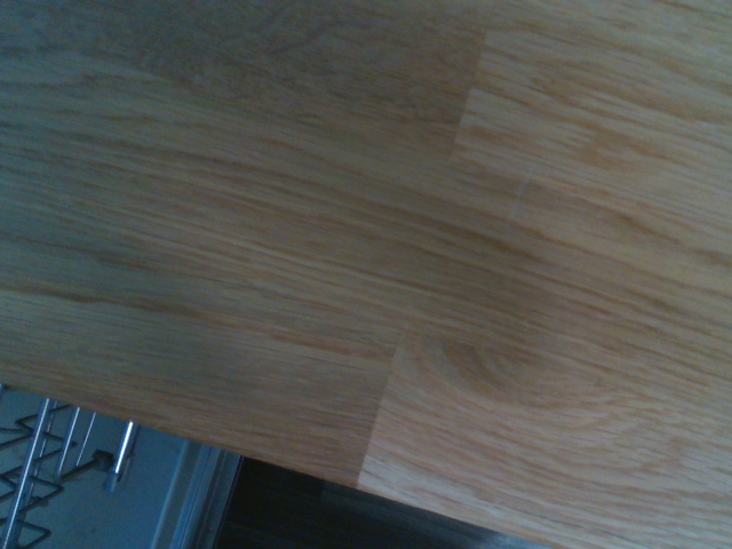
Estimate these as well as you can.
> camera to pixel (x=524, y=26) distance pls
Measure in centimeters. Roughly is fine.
21 centimeters
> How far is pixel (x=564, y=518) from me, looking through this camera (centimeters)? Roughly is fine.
22 centimeters
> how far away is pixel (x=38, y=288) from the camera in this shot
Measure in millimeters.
220 millimeters
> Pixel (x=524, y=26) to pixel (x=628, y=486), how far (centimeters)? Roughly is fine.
15 centimeters
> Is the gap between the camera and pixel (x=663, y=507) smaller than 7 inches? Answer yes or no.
No
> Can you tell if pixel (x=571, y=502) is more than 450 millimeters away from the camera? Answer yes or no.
No
